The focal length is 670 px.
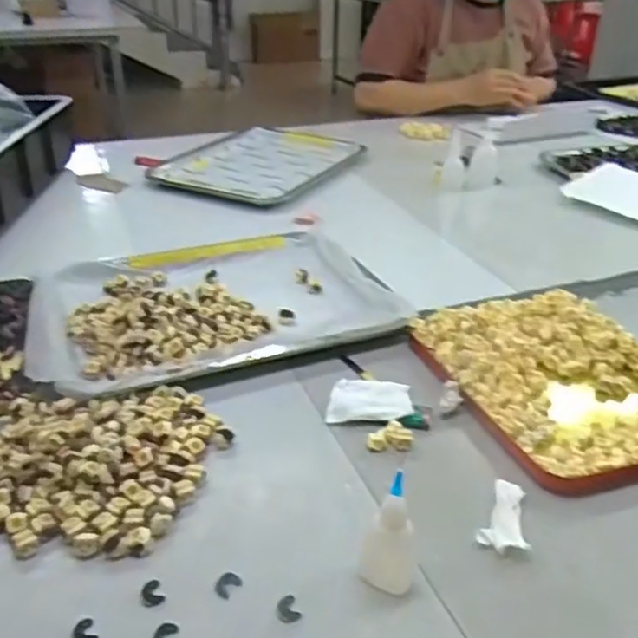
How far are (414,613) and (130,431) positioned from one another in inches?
9.81

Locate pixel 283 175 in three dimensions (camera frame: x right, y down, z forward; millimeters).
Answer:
(-60, -240, 1125)

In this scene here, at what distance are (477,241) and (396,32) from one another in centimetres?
56.5

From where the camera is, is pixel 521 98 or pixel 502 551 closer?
pixel 502 551

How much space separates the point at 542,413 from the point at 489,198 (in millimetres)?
633

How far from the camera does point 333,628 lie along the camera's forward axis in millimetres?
403

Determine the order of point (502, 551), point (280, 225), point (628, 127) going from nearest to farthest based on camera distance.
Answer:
1. point (502, 551)
2. point (280, 225)
3. point (628, 127)

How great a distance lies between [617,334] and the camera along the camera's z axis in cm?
65.6

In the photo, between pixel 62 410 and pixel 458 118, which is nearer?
pixel 62 410

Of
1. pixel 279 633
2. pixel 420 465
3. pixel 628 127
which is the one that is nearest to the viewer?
pixel 279 633

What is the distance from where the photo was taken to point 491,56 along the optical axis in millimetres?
1521

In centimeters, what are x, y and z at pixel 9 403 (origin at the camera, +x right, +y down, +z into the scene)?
(-25.3, 6.9, 54.8)

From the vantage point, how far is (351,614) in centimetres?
41.2

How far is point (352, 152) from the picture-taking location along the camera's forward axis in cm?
123.2

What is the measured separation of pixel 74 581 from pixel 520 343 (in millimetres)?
440

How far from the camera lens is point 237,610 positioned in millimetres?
411

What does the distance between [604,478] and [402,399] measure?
17.1 centimetres

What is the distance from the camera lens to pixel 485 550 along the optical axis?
45.5cm

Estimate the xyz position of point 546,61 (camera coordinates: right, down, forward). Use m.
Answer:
(0.556, -0.628, 1.640)

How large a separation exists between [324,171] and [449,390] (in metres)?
0.64

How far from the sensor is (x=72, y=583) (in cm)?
42.9

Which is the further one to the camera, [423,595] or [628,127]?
[628,127]

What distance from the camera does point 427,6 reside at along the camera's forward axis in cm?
144.2
